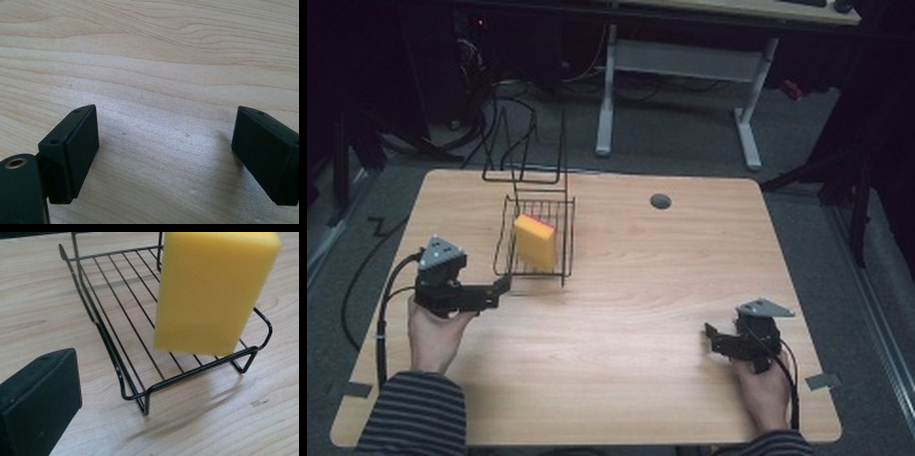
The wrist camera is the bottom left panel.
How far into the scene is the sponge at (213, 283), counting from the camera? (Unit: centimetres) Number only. 16.9
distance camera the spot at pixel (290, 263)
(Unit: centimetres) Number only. 40.1
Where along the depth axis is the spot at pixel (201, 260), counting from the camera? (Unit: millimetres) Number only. 158
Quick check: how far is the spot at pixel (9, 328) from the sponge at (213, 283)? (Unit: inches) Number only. 8.4
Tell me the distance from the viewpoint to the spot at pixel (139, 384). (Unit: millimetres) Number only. 245
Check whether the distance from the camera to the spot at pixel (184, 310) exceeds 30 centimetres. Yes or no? no
